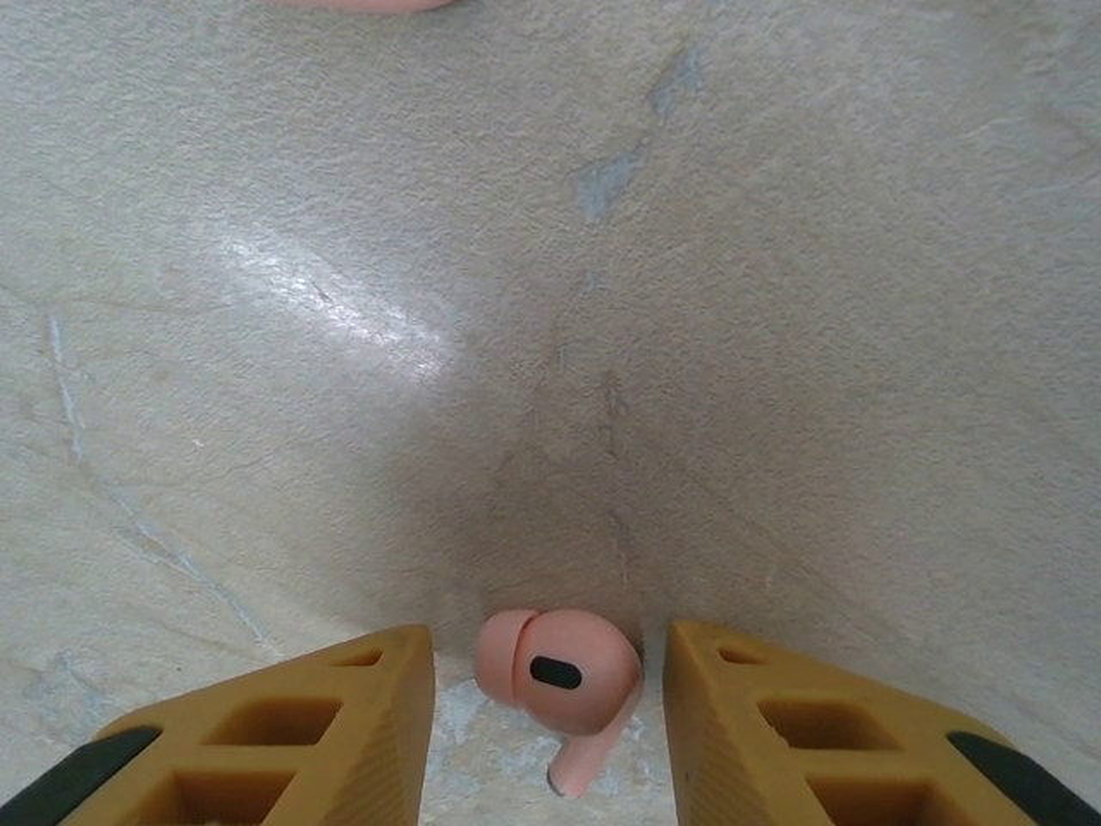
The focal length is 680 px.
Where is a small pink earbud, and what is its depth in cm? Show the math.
Position in the image: (563, 666)
Edges: (515, 611), (613, 745)
Apparent size = sqrt((613 - 515)**2 + (745 - 611)**2) = 166 px
Physical size ~ 2.2 cm
Distance from the camera = focal length * physical size / apparent size = 680 * 2.2 / 166 = 9.0 cm
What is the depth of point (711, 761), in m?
0.073
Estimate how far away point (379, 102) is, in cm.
7.3
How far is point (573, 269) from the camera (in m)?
0.076
